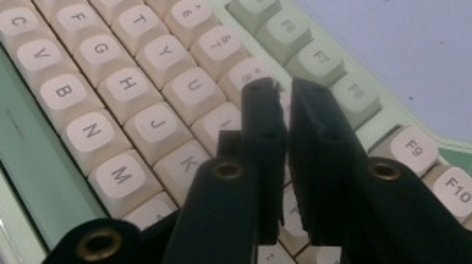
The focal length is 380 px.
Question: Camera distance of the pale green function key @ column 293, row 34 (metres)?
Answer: Roughly 0.153 m from the viewpoint.

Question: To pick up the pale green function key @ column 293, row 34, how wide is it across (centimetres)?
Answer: I'd put it at 1.7 cm.

